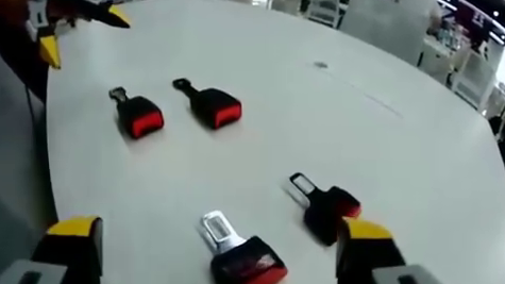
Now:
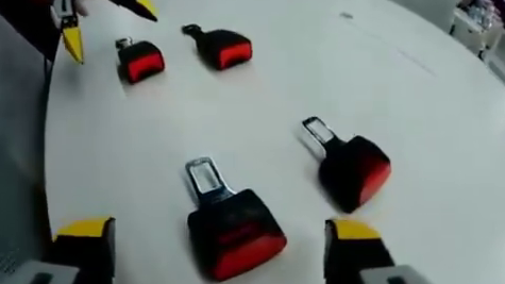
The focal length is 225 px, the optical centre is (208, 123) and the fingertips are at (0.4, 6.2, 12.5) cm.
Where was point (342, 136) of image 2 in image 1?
[322, 187]
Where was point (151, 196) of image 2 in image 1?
[172, 245]
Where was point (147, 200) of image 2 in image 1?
[169, 249]
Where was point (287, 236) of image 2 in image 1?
[287, 268]
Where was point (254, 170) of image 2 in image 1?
[253, 219]
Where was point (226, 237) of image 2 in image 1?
[246, 273]
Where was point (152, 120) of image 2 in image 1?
[160, 177]
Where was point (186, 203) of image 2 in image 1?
[205, 251]
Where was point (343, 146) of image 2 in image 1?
[323, 195]
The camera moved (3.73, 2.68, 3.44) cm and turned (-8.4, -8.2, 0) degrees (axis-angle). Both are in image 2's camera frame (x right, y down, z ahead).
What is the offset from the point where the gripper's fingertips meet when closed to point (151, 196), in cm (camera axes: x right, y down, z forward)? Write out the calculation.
In image 1: (172, 245)
Lens distortion: large, but it mostly cancels out here
With the camera's turn undone = (172, 245) rotated by (8.4, 8.2, 0) degrees = (206, 204)
Shift in x = 206 - 151 = 55 px
Pixels from centre = 206 - 208 = -2 px
Depth = (focal length * move right - pixels from centre * move ahead) / shift = (225 * 3.73 - (-2) * 3.44) / 55 = (839.25 - (-6.88)) / 55 = 846.13 / 55 = 15.4 cm
Right of the camera ~ -4.2 cm
Down from the camera ~ 5.3 cm
From the fingertips = (right, down, depth) - fingertips = (-4.2, 5.3, 15.4) - (0.4, 6.2, 12.5) = (-4.6, -0.9, 2.9) cm
Between the fingers? no
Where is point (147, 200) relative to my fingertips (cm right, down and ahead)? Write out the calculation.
In image 1: (169, 249)
Lens distortion: large, but it mostly cancels out here
With the camera's turn undone = (169, 249) rotated by (8.4, 8.2, 0) degrees = (203, 207)
Shift in x = 203 - 147 = 56 px
Pixels from centre = 203 - 208 = -5 px
Depth = (focal length * move right - pixels from centre * move ahead) / shift = (225 * 3.73 - (-5) * 3.44) / 56 = (839.25 - (-17.2)) / 56 = 856.45 / 56 = 15.3 cm
Right of the camera ~ -4.5 cm
Down from the camera ~ 5.6 cm
From the fingertips = (right, down, depth) - fingertips = (-4.5, 5.6, 15.3) - (0.4, 6.2, 12.5) = (-4.9, -0.6, 2.8) cm
Between the fingers? no
